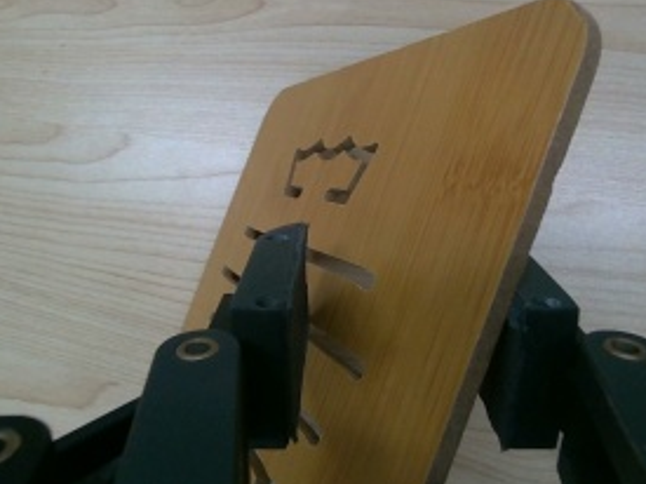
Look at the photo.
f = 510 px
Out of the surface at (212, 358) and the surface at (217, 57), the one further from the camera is the surface at (217, 57).
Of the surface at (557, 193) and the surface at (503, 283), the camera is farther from the surface at (557, 193).
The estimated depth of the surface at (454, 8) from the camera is 7.2 in.
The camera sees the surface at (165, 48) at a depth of 8.2 in.
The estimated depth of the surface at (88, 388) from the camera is 8.0 in.
